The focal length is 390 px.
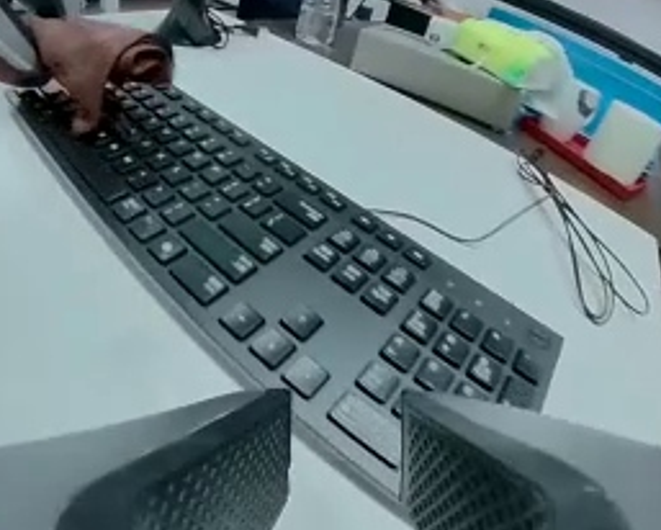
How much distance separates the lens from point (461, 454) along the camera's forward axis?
8.3cm

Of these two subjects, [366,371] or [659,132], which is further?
[659,132]

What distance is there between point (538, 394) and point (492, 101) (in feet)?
1.37

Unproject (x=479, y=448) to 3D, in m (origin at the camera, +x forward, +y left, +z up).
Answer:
(0.075, -0.030, -0.039)

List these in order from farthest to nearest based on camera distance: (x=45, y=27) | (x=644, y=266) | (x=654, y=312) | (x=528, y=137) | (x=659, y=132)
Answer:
(x=528, y=137) > (x=659, y=132) > (x=644, y=266) > (x=654, y=312) > (x=45, y=27)

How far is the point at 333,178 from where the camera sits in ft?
0.96

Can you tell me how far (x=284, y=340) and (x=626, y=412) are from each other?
207 mm

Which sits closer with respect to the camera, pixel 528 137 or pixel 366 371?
pixel 366 371

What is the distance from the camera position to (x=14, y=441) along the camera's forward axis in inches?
4.86

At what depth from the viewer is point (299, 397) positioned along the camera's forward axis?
0.511 ft

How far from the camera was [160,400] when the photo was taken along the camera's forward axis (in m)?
0.15

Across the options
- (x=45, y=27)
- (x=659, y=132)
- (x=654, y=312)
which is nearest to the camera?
(x=45, y=27)

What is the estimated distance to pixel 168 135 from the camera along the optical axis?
0.816ft

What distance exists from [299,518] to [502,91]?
0.51 metres

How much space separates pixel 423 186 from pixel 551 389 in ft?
0.62

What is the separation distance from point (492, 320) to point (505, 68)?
0.39 meters

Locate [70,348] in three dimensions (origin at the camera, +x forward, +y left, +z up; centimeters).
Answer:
(15.6, 11.4, -3.9)

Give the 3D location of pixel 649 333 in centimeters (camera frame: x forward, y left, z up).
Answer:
(25.1, -24.4, -6.0)

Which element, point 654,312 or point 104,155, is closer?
point 104,155

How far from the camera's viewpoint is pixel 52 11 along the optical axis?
0.701 feet

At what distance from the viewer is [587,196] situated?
396 mm

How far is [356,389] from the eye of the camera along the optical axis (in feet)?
0.53

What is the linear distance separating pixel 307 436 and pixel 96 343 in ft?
0.33
